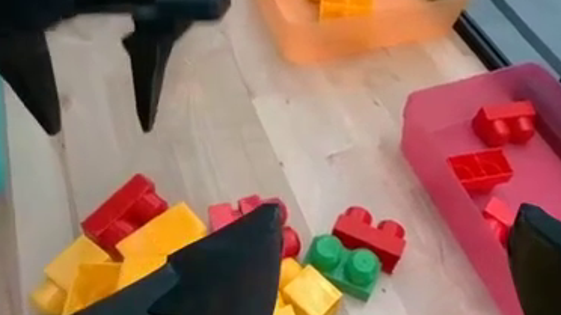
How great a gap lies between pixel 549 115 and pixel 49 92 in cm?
47.9

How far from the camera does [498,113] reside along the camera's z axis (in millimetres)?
503

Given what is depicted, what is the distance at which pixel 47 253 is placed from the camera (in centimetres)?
44.2

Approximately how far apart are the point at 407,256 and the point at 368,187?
81 mm

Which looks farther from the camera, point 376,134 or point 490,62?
point 490,62

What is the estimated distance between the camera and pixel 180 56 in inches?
23.01

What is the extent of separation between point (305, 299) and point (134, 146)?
9.27 inches

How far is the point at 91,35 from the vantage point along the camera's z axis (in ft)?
1.969

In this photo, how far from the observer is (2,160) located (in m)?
0.481

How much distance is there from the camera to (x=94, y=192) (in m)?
0.478

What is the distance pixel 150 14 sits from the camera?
0.286 meters

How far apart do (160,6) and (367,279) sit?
257mm

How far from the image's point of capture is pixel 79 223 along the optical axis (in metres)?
0.458

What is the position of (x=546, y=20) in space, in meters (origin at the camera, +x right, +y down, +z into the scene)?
(1.175, -0.607, 1.983)

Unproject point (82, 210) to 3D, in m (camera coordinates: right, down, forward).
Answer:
(-0.173, 0.046, 0.466)

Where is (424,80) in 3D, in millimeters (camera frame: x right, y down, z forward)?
(176, -94, 575)

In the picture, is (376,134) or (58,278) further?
(376,134)

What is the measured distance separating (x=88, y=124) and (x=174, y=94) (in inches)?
3.53

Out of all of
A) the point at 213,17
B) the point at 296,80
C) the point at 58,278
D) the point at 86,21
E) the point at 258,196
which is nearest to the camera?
the point at 213,17

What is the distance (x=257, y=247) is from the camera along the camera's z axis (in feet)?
0.279

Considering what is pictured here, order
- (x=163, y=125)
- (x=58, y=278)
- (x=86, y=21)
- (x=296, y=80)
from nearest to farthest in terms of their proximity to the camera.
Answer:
(x=58, y=278)
(x=163, y=125)
(x=296, y=80)
(x=86, y=21)

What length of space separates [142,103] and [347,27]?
0.990ft

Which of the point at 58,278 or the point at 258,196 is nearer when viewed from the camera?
the point at 58,278
